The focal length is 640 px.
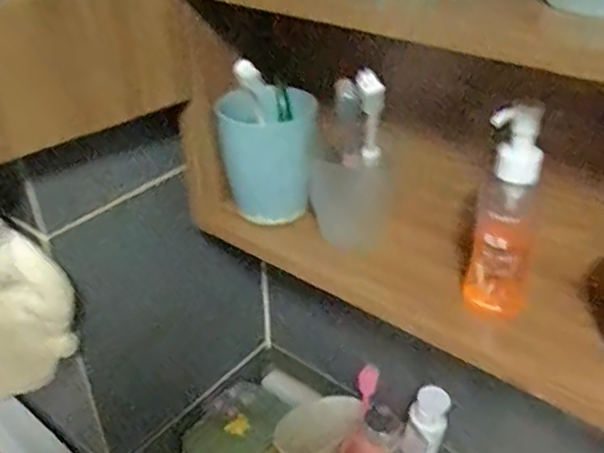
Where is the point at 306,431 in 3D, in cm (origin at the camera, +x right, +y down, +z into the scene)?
(0.5, 22.8, 70.7)

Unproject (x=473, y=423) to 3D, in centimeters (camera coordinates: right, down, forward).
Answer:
(17.9, 20.5, 66.2)

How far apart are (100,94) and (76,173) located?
6.3 centimetres

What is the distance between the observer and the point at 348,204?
0.554 meters

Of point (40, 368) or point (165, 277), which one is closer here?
point (40, 368)

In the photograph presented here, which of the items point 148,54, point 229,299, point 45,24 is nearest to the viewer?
point 45,24

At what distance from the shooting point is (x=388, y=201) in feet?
1.833

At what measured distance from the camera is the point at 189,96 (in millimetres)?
517

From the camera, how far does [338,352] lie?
34.19 inches

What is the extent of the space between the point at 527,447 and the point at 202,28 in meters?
0.518

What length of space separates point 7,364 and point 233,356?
0.283 metres

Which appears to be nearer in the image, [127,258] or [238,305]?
[127,258]

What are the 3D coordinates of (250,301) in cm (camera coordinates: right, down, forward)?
(-6.2, 9.1, 77.1)

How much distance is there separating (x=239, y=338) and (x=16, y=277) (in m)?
0.337

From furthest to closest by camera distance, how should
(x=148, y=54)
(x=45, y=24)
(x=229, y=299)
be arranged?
(x=229, y=299), (x=148, y=54), (x=45, y=24)

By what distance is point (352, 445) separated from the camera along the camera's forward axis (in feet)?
2.139

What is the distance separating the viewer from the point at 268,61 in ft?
1.785

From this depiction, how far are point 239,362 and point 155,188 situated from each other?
11.68 inches

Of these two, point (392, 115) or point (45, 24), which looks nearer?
point (45, 24)

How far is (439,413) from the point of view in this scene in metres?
0.584

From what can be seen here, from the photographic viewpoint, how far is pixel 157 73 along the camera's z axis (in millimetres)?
486

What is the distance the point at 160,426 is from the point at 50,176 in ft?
1.191

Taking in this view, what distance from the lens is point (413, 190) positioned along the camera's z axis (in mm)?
549
